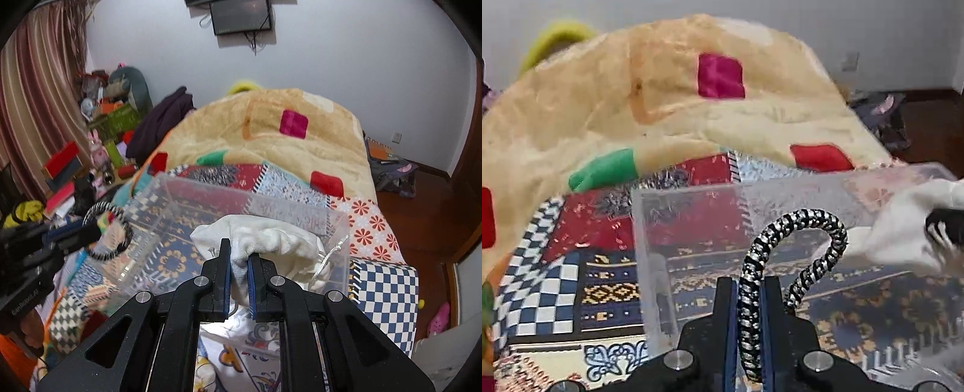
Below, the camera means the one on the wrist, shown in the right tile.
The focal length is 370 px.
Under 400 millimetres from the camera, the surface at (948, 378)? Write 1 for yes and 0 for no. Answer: 1
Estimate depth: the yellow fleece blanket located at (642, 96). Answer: 57.7 centimetres
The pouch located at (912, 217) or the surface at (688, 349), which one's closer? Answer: the surface at (688, 349)
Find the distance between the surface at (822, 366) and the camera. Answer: 7.7 centimetres
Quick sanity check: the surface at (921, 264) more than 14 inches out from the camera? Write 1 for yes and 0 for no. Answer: 0
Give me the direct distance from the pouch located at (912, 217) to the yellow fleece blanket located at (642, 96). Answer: 49.4 centimetres
